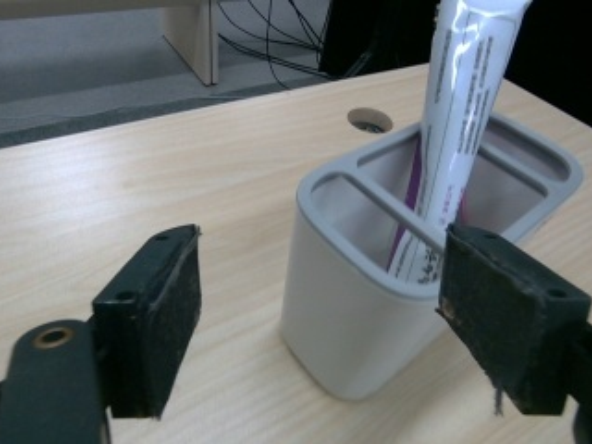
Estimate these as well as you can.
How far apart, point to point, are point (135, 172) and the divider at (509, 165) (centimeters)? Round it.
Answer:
27 cm
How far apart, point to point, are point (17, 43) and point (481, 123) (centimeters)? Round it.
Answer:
219 cm
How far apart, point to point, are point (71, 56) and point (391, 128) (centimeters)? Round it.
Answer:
181 cm
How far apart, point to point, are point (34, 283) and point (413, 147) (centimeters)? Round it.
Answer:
24 cm
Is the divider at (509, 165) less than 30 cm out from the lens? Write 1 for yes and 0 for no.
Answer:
1
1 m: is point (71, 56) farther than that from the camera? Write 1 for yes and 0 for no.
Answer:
1
